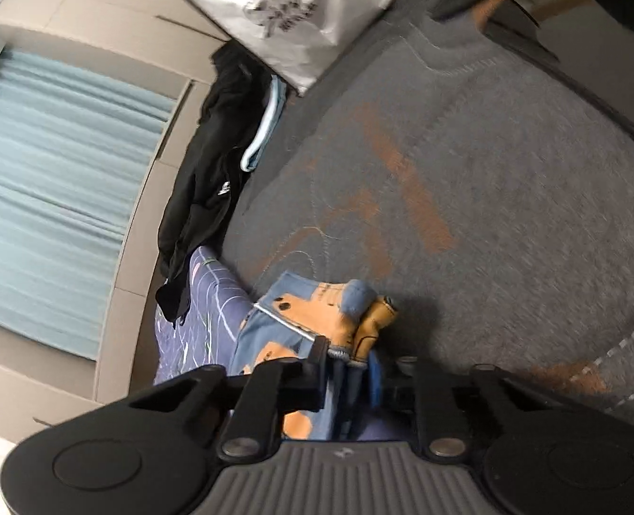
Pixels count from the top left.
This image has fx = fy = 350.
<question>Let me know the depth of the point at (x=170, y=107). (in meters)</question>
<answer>Somewhere near 1.95 metres.</answer>
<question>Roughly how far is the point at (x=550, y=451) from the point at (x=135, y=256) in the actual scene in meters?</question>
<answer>About 1.87 metres, straight-line.</answer>
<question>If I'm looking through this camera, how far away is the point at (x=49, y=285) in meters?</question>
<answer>It's roughly 1.83 metres from the lens.</answer>
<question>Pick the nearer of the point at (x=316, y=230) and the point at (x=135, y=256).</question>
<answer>the point at (x=316, y=230)</answer>
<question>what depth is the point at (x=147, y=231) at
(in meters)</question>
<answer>Depth: 1.65 metres.</answer>
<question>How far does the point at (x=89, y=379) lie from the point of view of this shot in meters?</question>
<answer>Looks like 1.72 metres.</answer>
